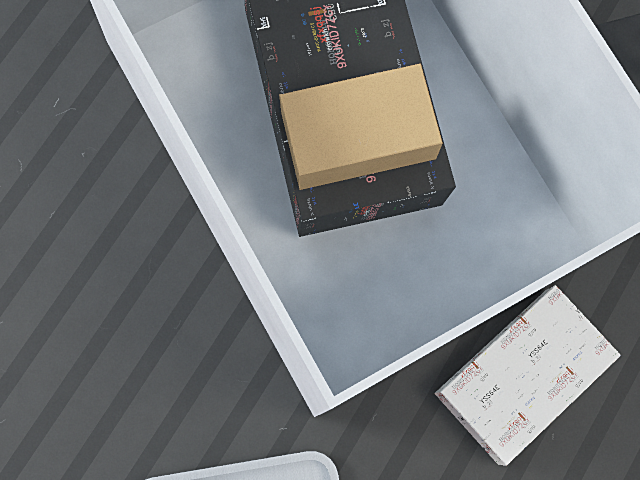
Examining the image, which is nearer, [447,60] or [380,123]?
[380,123]

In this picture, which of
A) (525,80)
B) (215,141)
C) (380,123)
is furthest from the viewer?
(215,141)

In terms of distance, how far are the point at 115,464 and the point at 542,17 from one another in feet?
1.675

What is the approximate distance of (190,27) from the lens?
884 millimetres

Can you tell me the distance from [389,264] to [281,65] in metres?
0.203

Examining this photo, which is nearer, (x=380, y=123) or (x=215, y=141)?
(x=380, y=123)

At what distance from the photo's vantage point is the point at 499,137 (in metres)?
0.877

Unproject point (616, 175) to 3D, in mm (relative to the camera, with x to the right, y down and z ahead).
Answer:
(235, -51, 737)

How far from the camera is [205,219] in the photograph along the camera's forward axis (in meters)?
0.844

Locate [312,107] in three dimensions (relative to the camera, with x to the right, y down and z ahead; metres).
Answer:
(-0.006, -0.107, 0.754)

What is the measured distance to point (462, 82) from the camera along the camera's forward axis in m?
0.887

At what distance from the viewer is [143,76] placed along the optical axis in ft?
2.168

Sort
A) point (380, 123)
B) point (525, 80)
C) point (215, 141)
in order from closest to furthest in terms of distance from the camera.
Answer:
1. point (380, 123)
2. point (525, 80)
3. point (215, 141)

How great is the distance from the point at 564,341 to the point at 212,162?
354 millimetres

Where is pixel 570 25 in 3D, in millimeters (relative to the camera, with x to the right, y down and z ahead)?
(185, -159, 687)

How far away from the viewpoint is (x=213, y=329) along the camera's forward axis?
0.828 meters

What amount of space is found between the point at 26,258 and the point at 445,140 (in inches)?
15.68

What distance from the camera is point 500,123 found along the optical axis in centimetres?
88.0

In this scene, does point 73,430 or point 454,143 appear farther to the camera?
point 454,143

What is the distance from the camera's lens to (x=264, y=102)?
2.860 feet

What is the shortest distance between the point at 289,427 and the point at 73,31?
42.1cm

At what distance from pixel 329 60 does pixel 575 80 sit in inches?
8.40

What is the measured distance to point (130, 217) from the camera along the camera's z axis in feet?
2.773
